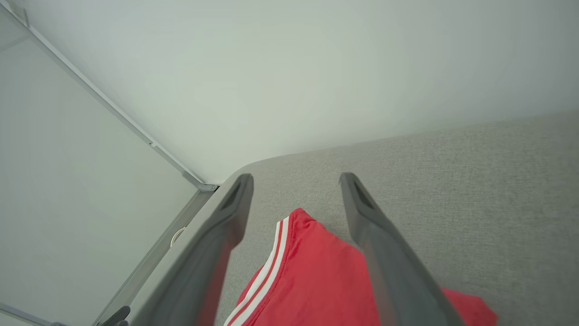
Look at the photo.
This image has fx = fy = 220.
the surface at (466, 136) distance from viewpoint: 208 millimeters.
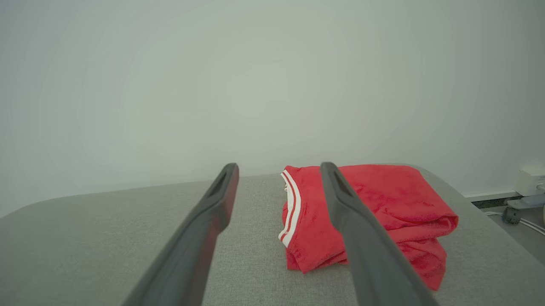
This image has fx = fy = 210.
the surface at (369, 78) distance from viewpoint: 483 millimeters.
